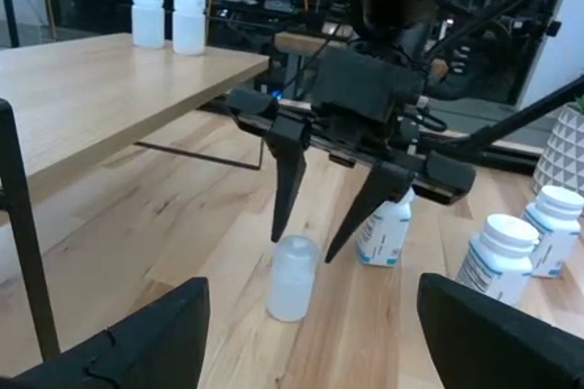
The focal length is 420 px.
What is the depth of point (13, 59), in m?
0.35
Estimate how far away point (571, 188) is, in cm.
57.1
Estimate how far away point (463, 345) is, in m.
0.09
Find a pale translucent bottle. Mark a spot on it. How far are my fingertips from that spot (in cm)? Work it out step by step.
Where the fingertips would meet: pixel (312, 295), depth ≈ 11.0 cm
Pale translucent bottle: pixel (297, 249), depth ≈ 30.8 cm
Ahead = object depth - fingertip depth = 30.8 - 11.0 = 19.8 cm
Right of the fingertips ≈ 0.7 cm
Down from the fingertips ≈ 0.1 cm
Straight-line distance = √(ahead² + right² + down²) = √(19.8² + 0.7² + 0.1²) = 19.8 cm
